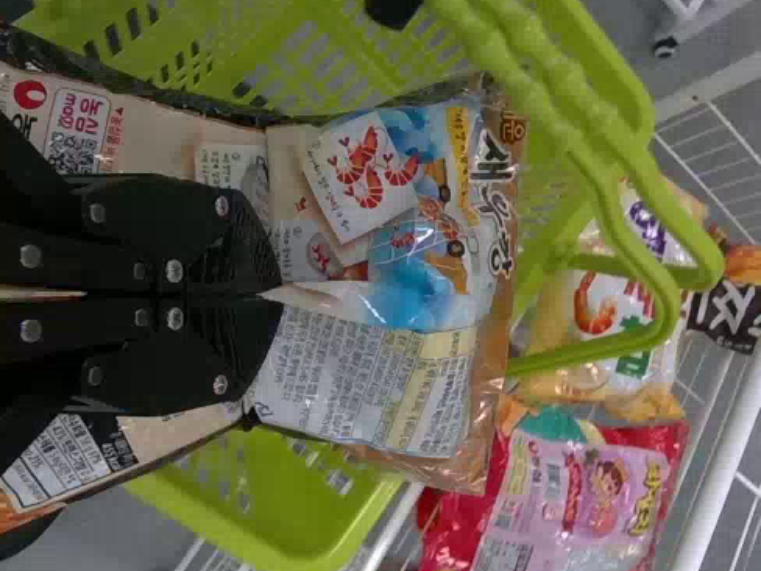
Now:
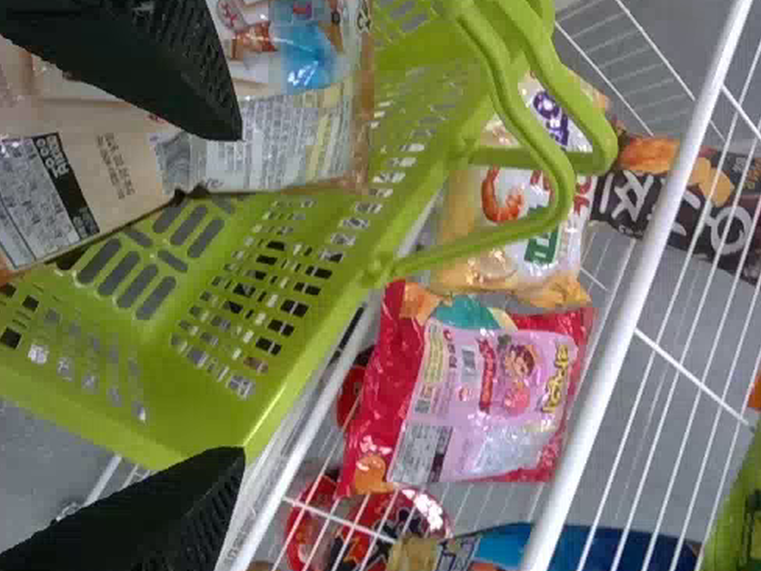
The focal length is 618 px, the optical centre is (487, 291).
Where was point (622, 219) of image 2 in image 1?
[721, 330]
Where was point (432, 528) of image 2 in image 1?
out of view
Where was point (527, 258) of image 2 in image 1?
[619, 369]
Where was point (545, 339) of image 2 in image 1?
[635, 455]
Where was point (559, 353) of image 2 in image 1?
[649, 471]
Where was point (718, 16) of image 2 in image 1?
out of view
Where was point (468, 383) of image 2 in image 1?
[552, 499]
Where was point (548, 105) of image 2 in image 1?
[644, 215]
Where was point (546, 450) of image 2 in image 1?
out of view
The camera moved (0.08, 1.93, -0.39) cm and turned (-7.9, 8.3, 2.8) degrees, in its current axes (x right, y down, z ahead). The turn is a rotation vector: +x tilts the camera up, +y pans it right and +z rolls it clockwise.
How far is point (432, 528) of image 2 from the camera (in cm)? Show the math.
Match in image 1: out of view, so can't triangulate
Estimated depth ≈ 55.3 cm
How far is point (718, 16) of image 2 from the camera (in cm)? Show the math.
Match in image 1: out of view, so can't triangulate
Estimated depth ≈ 213.7 cm
